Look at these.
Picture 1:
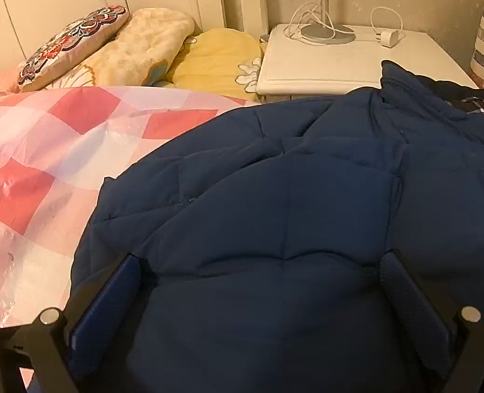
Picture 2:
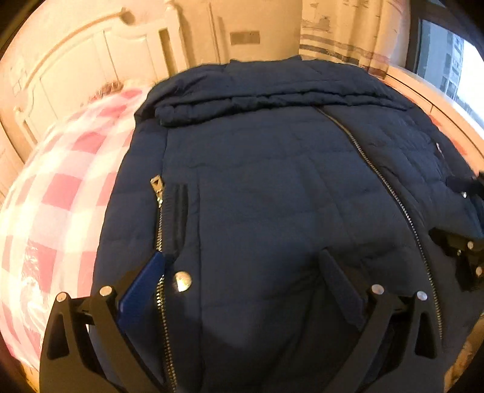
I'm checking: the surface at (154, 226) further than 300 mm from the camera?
no
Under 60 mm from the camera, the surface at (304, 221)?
no
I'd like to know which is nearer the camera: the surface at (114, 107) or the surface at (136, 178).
the surface at (136, 178)
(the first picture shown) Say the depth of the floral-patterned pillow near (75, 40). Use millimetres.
around 525 mm
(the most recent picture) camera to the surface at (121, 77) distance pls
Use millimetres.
around 764 mm
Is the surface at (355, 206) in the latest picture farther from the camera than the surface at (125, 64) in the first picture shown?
no
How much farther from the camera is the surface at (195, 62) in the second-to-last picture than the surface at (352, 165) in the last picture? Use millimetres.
498 mm
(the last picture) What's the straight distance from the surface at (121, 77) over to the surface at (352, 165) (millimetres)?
around 1239 mm
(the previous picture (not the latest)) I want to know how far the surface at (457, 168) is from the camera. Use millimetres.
around 120 mm
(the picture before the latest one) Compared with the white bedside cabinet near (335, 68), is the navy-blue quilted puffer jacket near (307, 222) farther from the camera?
no
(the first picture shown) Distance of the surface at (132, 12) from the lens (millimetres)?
around 729 mm
